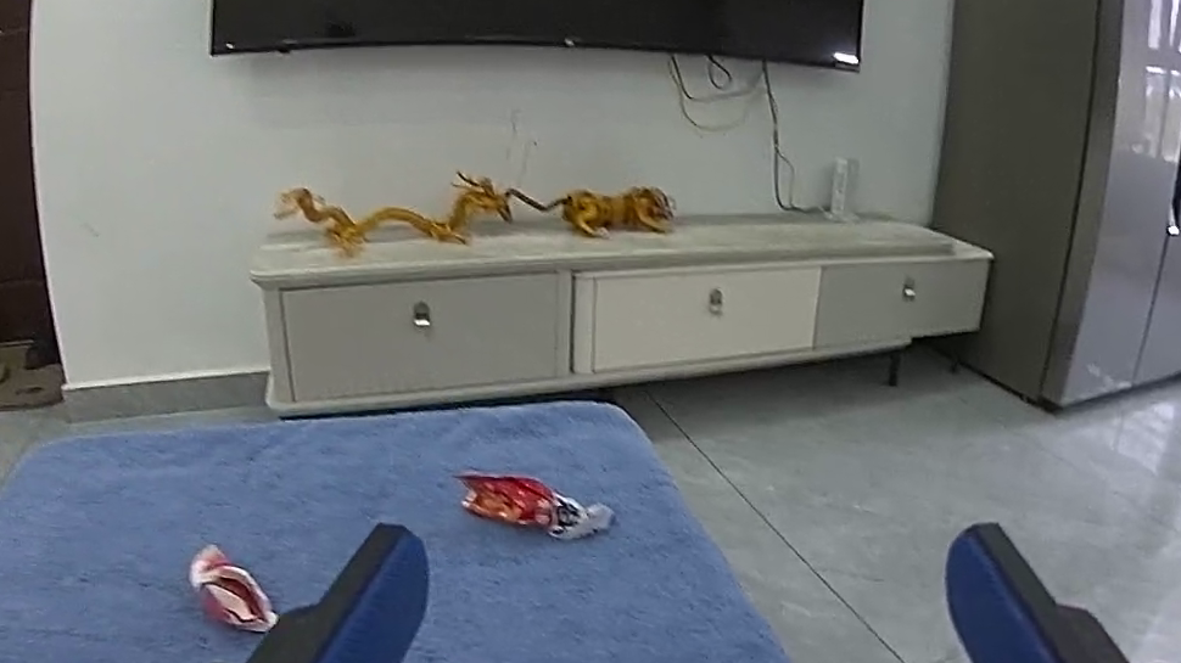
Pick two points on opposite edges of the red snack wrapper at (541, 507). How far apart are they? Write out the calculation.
Real size ≈ 10.8 cm
Edge pixels: (465, 485), (608, 526)
Apparent size = √((608 - 465)² + (526 - 485)²) = 149 px
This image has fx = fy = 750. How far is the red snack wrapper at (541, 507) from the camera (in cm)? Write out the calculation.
Depth = focal length · real size / apparent size = 750 · 10.8 / 149 = 54.4 cm
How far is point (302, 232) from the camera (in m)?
1.47
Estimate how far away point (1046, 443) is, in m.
1.74
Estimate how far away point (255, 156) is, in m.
1.39
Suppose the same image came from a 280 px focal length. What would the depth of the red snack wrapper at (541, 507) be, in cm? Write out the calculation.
Depth = focal length · real size / apparent size = 280 · 10.8 / 149 = 20.3 cm
